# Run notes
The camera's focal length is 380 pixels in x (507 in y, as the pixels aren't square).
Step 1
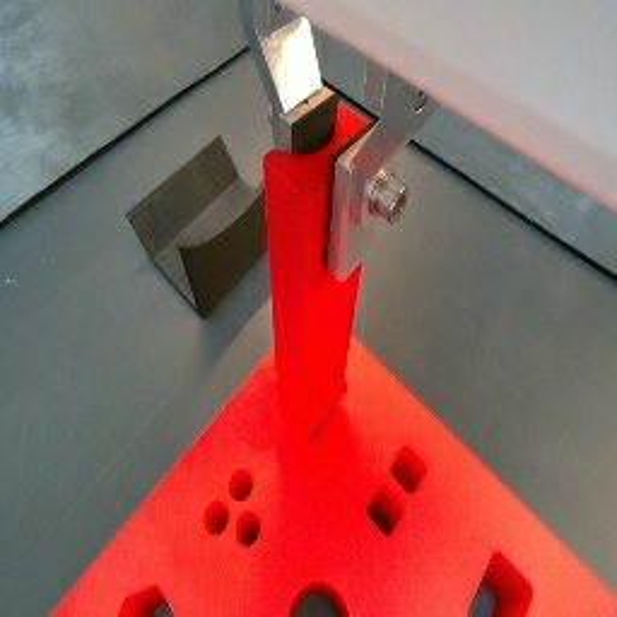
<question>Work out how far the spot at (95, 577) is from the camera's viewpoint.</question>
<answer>21.2 centimeters</answer>
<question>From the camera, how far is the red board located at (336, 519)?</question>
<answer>22.3 centimeters</answer>
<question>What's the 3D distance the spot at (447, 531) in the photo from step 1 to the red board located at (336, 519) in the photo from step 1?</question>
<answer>6.5 centimeters</answer>
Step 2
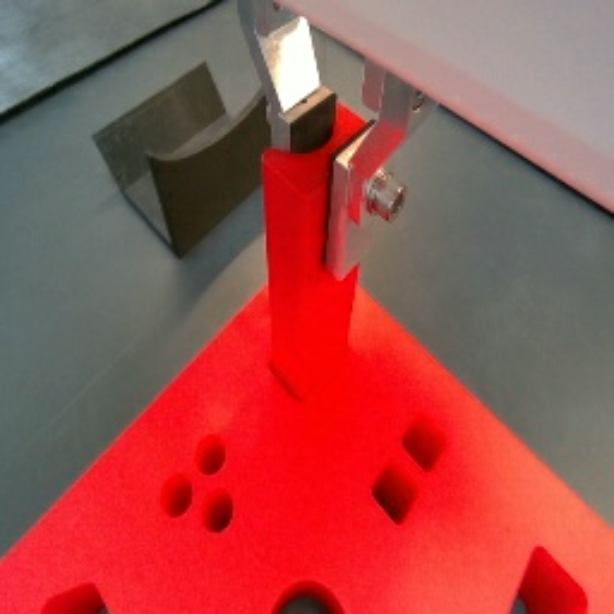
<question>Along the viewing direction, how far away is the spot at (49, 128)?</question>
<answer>36.2 centimeters</answer>
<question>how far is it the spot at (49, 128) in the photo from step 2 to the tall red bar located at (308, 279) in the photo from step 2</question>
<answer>34.7 centimeters</answer>
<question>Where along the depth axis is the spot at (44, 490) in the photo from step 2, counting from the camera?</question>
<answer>21.8 centimeters</answer>
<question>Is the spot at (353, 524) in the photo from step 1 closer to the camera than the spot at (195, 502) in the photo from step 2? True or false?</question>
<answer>false</answer>
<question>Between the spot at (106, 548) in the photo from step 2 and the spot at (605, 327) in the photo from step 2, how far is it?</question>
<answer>34.0 centimeters</answer>
